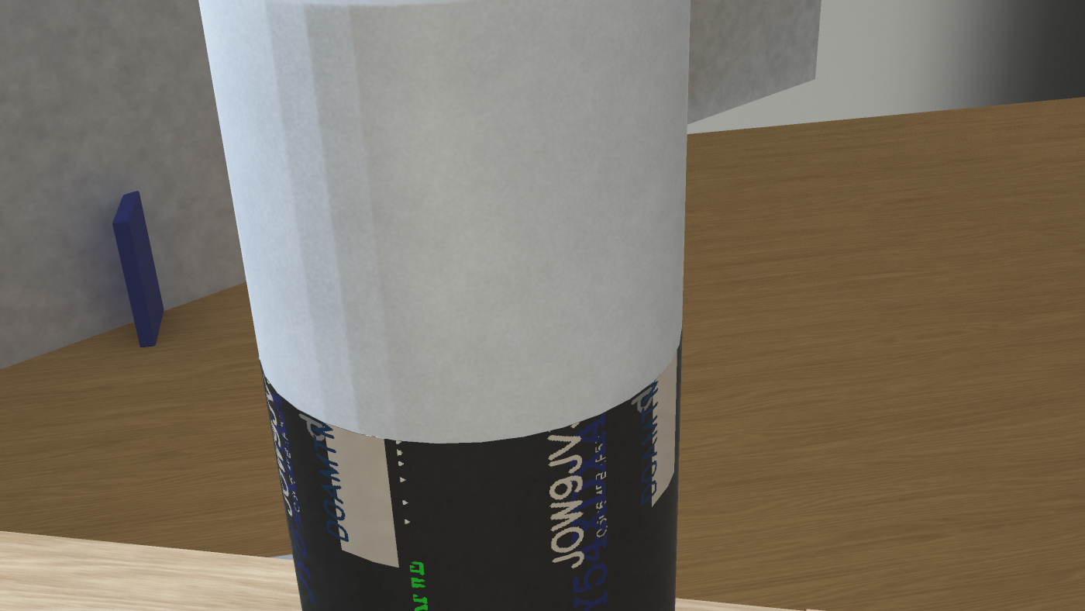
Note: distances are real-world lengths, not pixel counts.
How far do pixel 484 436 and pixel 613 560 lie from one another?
0.147 feet

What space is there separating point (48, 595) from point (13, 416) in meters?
3.03

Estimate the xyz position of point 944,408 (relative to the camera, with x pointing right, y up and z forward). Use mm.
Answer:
(1052, -269, 3037)

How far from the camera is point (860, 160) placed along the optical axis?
4624 mm

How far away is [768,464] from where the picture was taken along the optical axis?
2842 mm

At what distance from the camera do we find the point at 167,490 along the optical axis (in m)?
2.83

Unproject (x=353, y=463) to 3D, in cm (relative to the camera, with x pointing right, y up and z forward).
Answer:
(-3.5, -2.9, 21.3)

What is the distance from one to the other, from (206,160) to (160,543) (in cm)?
138.0

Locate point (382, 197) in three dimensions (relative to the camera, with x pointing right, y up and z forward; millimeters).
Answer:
(-25, 17, 185)

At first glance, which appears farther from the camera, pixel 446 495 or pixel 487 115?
pixel 446 495

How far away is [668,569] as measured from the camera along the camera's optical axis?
0.25 m

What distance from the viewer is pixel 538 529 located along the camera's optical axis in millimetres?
217

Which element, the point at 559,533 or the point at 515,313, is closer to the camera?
the point at 515,313

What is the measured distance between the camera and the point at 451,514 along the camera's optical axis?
213 mm

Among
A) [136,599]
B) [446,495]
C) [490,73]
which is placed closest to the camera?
[490,73]

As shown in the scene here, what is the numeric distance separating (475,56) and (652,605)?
0.429 ft

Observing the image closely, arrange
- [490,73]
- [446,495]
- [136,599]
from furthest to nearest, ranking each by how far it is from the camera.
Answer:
1. [136,599]
2. [446,495]
3. [490,73]

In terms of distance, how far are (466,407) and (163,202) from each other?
3553mm

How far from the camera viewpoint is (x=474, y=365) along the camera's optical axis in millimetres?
198

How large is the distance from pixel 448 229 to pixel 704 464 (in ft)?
8.95

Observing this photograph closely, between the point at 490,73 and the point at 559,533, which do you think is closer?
the point at 490,73

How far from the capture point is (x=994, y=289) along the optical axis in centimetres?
361.5

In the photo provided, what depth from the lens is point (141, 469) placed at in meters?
2.91
